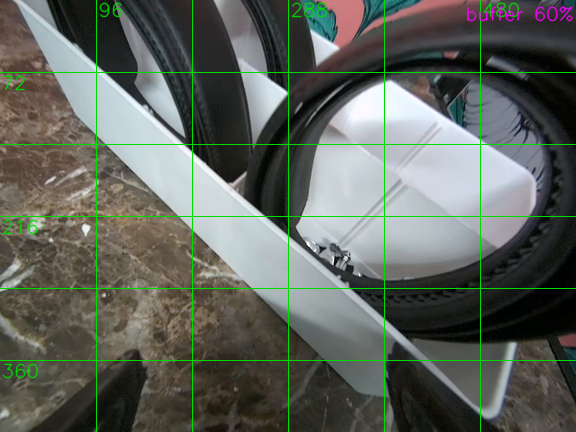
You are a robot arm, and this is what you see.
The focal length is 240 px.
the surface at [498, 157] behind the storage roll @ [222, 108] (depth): 1.9 inches.
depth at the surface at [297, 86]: 3.9 inches.
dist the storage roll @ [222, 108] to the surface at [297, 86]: 1.9 inches.
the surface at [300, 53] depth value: 6.6 inches.
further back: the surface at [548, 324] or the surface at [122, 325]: The surface at [122, 325].
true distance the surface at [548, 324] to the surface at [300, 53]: 7.0 inches.
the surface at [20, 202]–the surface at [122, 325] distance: 4.4 inches.
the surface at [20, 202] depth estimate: 5.8 inches.
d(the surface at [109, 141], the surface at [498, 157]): 10.8 inches.
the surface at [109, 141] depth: 6.8 inches.
